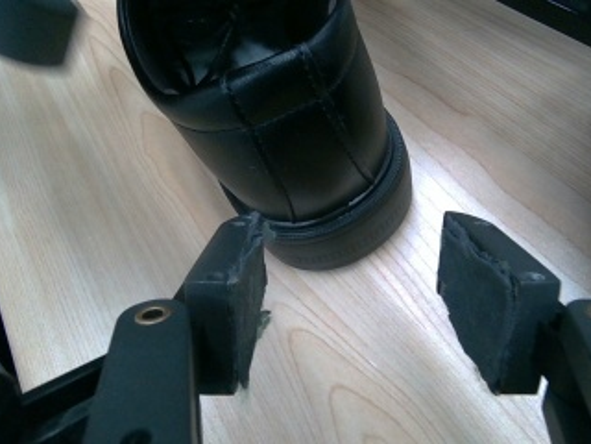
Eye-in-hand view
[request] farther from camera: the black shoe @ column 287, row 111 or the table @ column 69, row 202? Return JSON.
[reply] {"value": "table"}
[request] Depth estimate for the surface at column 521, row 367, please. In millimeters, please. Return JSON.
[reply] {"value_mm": 62}
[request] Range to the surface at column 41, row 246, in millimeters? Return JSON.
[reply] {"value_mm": 244}
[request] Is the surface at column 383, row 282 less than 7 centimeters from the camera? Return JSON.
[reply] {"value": false}
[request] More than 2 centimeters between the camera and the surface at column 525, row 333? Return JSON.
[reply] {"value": true}
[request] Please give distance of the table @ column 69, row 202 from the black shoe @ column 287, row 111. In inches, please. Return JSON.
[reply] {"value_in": 7.7}
